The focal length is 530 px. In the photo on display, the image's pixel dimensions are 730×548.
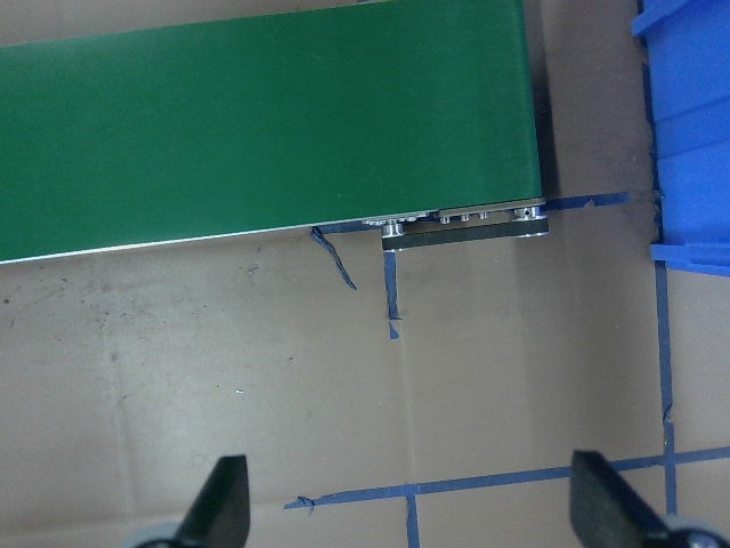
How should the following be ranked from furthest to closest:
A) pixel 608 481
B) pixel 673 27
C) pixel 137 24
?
1. pixel 137 24
2. pixel 673 27
3. pixel 608 481

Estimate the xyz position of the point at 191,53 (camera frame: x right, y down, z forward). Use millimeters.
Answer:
(-124, -156, 373)

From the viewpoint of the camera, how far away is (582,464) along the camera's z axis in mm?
137

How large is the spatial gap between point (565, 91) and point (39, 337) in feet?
1.626

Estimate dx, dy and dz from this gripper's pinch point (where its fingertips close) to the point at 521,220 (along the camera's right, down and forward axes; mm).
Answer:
(101, -96, 226)

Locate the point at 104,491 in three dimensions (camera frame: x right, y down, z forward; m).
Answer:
(-0.231, 0.191, 0.464)

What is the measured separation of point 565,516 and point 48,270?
1.647 ft

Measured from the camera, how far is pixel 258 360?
46.0 centimetres

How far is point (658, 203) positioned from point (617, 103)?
0.094 metres

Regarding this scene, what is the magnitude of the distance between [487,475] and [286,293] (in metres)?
0.241

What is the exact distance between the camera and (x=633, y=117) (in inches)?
17.90

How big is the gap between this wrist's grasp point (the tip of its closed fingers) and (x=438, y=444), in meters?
0.328

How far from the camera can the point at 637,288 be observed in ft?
1.528

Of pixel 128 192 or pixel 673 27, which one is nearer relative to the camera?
pixel 128 192

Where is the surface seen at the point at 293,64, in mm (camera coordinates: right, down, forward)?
(-52, -148, 376)

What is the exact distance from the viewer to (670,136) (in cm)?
43.2

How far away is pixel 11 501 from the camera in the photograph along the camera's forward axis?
1.518ft

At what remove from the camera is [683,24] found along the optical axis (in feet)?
1.293

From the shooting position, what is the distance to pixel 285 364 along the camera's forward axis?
46.1 centimetres

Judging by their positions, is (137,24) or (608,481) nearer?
(608,481)

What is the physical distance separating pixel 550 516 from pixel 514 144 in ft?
1.089

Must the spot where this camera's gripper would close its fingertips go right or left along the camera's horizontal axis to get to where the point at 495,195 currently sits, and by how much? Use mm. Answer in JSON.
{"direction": "right", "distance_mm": 81}

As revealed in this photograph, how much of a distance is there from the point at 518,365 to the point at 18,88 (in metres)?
0.444

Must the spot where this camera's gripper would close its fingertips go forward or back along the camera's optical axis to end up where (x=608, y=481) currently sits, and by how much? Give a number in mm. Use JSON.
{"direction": "back", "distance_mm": 34}

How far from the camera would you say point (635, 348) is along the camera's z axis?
1.541 feet

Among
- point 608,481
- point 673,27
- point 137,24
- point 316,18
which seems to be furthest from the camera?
point 137,24

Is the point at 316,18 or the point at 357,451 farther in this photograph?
the point at 357,451
